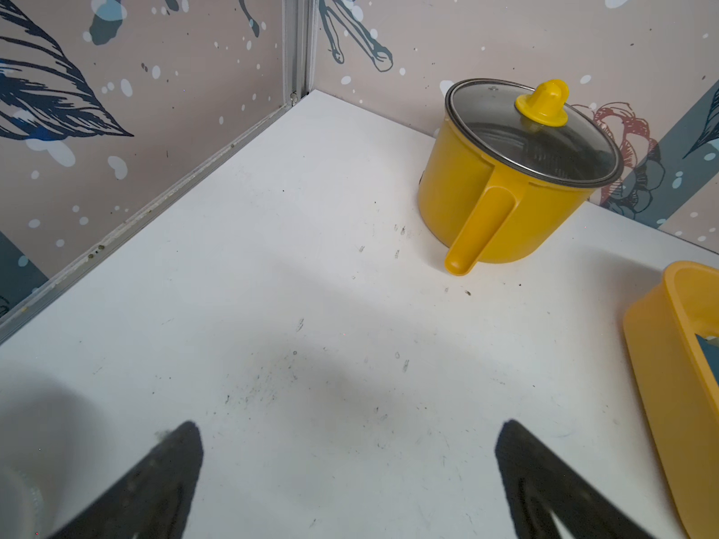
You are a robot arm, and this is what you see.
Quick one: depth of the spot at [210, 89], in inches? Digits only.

15.3

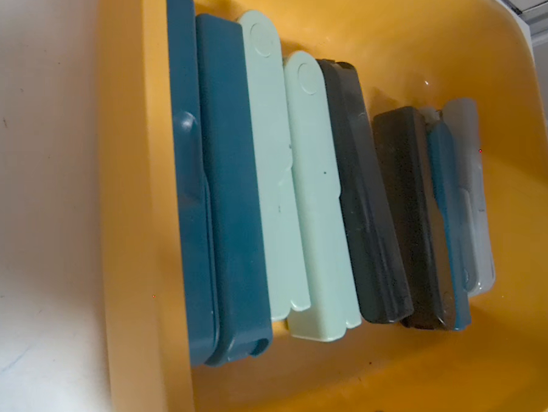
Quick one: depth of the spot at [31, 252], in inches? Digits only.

5.5

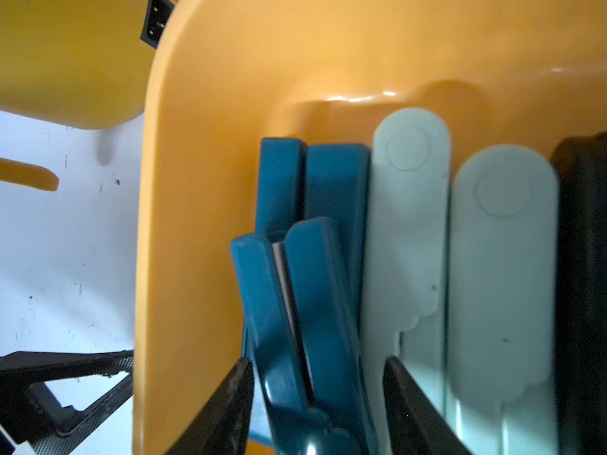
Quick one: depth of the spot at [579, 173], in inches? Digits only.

2.9

